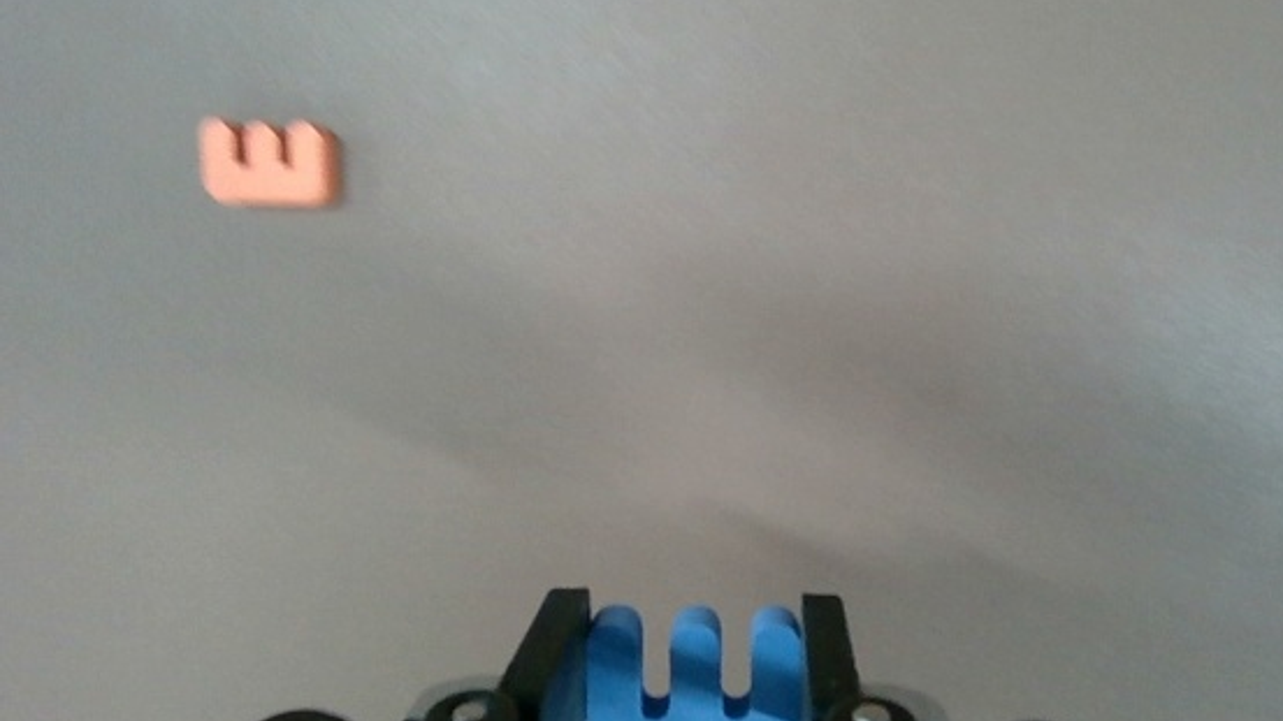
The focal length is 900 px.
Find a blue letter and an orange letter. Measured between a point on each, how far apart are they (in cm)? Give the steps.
Blue letter: at (692, 685), depth: about 15.1 cm
Orange letter: at (270, 165), depth: about 23.1 cm
Gap in the image plane: about 15.3 cm
Depth gap = 23.1 - 15.1 = 8.0 cm
Straight-line distance = sqrt(gap in the image plane^2 + depth gap^2) = sqrt(15.3^2 + 8.0^2) = 17.3 cm
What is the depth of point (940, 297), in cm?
23.7
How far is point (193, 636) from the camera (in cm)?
26.2
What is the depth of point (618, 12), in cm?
22.8
